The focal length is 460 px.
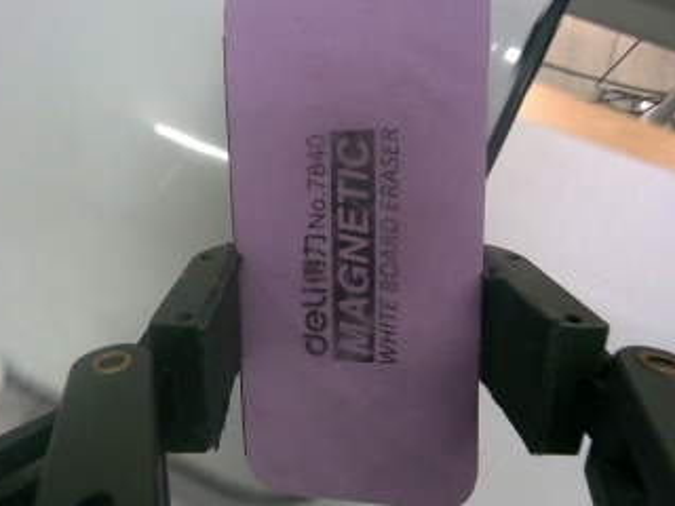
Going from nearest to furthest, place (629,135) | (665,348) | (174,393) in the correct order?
1. (174,393)
2. (665,348)
3. (629,135)

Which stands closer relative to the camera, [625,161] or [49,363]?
[49,363]

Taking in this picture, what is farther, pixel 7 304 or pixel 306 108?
pixel 7 304

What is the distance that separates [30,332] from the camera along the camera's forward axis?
0.14 meters

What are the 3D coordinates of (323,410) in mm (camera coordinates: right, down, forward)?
(-3, 30, 87)

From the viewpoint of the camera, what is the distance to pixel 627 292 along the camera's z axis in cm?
25.6

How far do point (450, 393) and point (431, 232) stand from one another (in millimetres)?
30

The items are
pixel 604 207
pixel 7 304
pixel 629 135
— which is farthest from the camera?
pixel 629 135

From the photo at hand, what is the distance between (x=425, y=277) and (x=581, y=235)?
0.23m

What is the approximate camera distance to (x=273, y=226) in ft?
0.28

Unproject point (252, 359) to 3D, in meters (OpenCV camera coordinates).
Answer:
(-0.017, 0.021, 0.089)

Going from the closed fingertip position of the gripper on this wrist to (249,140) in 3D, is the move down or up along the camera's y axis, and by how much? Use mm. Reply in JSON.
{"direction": "up", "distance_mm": 27}

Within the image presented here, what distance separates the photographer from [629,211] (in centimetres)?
29.3

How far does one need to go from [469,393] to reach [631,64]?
85.34 inches

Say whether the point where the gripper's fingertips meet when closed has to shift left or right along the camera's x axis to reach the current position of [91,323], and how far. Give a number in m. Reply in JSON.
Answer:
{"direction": "left", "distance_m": 0.077}

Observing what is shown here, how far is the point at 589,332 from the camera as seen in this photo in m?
0.07

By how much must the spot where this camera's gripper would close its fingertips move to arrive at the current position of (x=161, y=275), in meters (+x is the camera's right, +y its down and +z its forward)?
(-0.053, 0.000, 0.016)

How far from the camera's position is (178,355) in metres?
0.07

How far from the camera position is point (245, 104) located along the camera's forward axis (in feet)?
0.27

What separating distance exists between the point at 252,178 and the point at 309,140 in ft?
0.04

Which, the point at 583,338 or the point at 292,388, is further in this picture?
the point at 292,388

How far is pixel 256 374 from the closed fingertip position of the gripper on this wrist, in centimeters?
3.5

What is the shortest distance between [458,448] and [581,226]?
233mm

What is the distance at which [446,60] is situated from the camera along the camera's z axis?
0.261ft

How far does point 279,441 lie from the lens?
0.09 m

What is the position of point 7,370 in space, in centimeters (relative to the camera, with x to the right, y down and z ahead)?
(-10.4, 3.7, 13.9)

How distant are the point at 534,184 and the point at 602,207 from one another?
0.04 m
